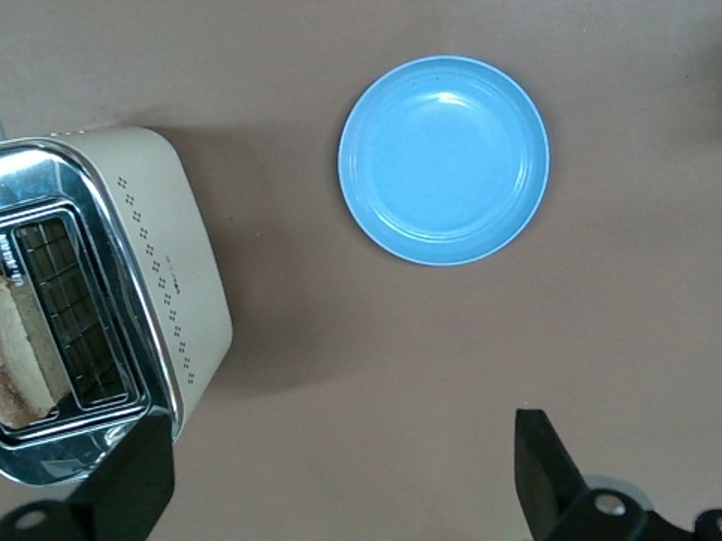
If the toaster were nudged away from the picture's centre line, which way would it travel, left or right?
a) right
b) left
Answer:
b
If the image were cropped to keep only x < width / 2, would the toaster be cut out?
a) no
b) yes
Answer:
a
